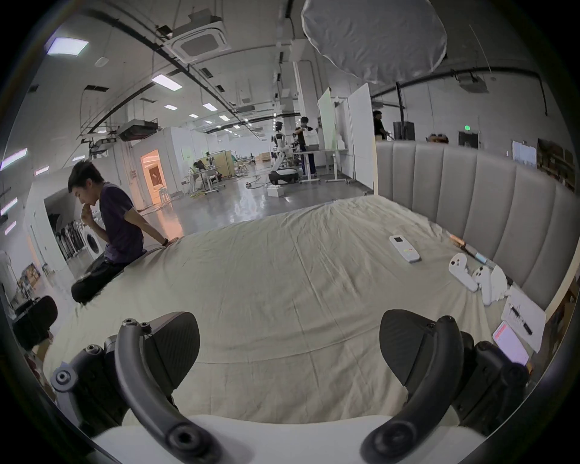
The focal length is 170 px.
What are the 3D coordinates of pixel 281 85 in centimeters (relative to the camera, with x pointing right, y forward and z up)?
(-31.0, 471.2, 528.3)

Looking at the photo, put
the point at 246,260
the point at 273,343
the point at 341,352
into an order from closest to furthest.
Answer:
the point at 341,352
the point at 273,343
the point at 246,260

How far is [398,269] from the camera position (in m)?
0.39

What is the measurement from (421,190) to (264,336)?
0.83 m

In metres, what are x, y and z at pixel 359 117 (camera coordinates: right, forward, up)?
(1.140, 2.272, 1.905)

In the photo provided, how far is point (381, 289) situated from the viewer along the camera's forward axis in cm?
35.7

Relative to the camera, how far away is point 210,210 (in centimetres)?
307.0

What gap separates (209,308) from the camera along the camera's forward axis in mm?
412

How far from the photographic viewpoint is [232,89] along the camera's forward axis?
458.4 cm

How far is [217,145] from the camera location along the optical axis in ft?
17.34

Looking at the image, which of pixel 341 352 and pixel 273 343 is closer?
pixel 341 352

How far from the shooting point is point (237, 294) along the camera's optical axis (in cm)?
44.4

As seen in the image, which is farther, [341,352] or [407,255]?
[407,255]

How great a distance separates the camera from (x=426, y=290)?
310mm

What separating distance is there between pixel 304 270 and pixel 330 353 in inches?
9.70

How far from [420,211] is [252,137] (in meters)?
6.10

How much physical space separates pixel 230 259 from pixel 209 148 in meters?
6.23

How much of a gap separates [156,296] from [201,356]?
1.145 feet

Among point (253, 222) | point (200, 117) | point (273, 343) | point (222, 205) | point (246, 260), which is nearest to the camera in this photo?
point (273, 343)

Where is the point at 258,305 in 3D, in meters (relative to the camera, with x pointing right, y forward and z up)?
(-0.080, 0.401, -0.182)

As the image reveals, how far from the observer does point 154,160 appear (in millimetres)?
4716

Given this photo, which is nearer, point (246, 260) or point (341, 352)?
point (341, 352)

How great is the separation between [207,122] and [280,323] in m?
7.12
